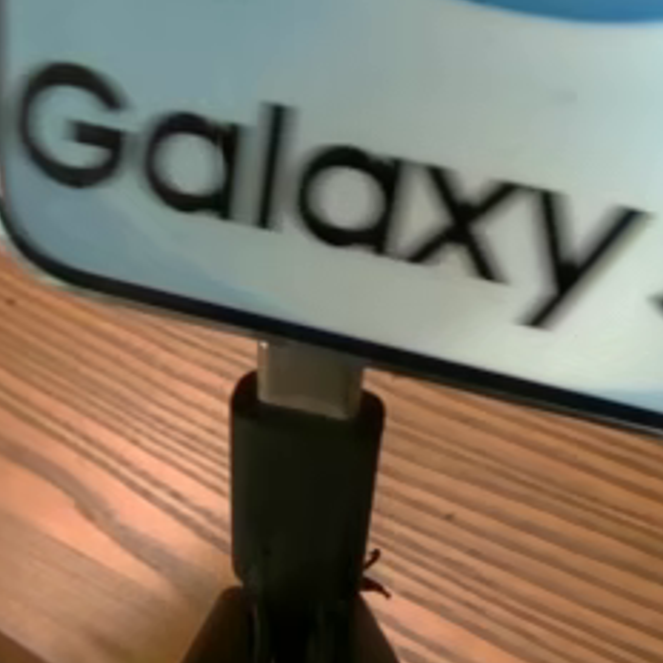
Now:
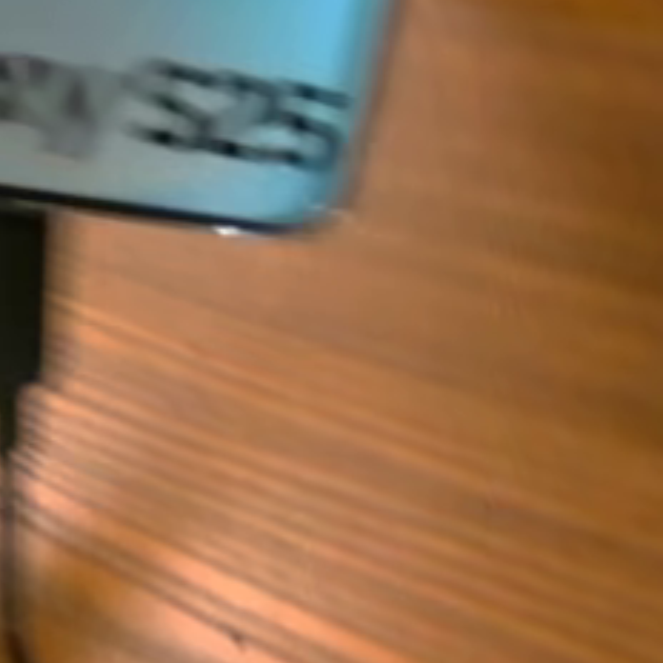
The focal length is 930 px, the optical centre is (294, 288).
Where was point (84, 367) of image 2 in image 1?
hidden
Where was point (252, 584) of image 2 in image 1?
[441, 614]
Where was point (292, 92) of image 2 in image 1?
moved
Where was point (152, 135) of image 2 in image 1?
moved
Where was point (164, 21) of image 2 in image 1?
moved
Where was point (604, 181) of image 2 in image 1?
out of view
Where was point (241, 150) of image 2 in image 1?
moved
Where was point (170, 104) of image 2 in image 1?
moved
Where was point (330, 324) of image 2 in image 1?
hidden
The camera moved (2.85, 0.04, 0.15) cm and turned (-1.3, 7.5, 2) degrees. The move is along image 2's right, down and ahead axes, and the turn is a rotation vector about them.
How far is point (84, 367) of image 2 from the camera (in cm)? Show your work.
In image 1: hidden, so can't triangulate
Depth ≈ 36.2 cm
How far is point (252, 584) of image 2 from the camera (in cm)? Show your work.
In image 1: (441, 614)
Lens distortion: small
Corrected for the turn = (441, 614) rotated by (1.3, -7.5, -2) degrees = (328, 583)
Shift in x = 328 - 252 = 76 px
Pixels from centre = 328 - 294 = 34 px
Depth = (focal length × move right - pixels from centre × move ahead) / shift = (930 × 2.85 - 34 × 0.15) / 76 = (2650.5 - 5.1) / 76 = 2645.4 / 76 = 34.8 cm
